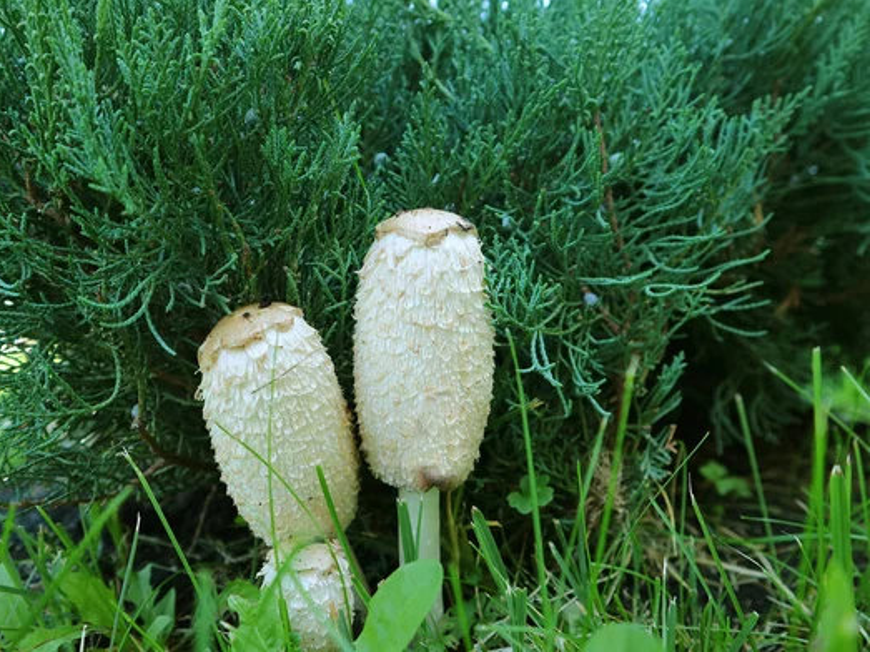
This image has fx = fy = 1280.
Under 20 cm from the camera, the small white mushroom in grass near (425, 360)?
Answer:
No.
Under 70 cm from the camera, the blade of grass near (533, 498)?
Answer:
Yes.
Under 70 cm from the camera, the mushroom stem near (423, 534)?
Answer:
Yes.
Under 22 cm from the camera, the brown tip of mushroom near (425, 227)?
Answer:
No.
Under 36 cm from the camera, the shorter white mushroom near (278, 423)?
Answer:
No.
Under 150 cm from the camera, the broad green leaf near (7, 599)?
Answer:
Yes.
